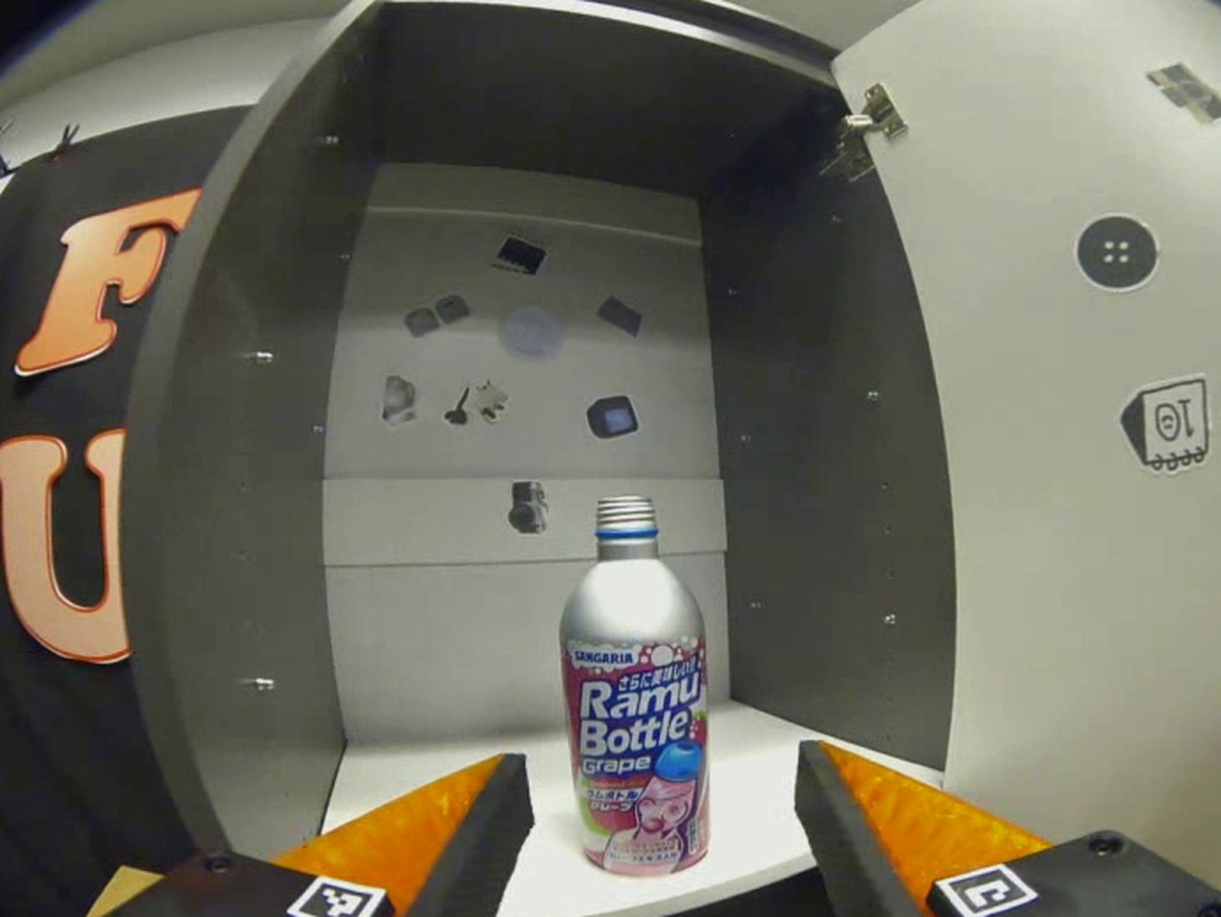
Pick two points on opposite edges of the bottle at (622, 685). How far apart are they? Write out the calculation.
True size ≈ 5.9 cm
Edges: (563, 685), (706, 685)
Size in the image = 706 - 563 = 143 px
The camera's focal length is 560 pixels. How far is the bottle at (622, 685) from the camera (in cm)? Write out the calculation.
Distance = focal length * true size / size in the image = 560 * 5.9 / 143 = 23.1 cm
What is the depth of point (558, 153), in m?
0.45
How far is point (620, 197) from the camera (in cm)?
52.3
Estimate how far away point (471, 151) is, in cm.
43.0
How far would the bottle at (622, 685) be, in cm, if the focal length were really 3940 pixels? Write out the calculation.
Distance = focal length * true size / size in the image = 3940 * 5.9 / 143 = 162.6 cm
